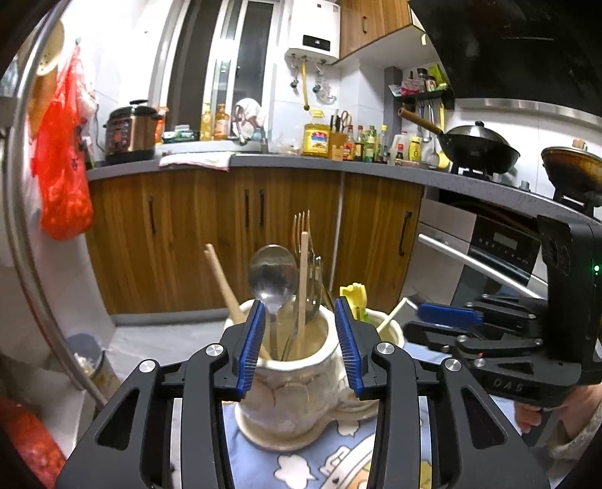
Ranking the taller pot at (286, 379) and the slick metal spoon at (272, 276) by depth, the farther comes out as the slick metal spoon.
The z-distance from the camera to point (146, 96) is 87.2 cm.
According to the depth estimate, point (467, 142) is 56.8 cm from the camera.
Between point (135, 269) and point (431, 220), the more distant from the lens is point (135, 269).
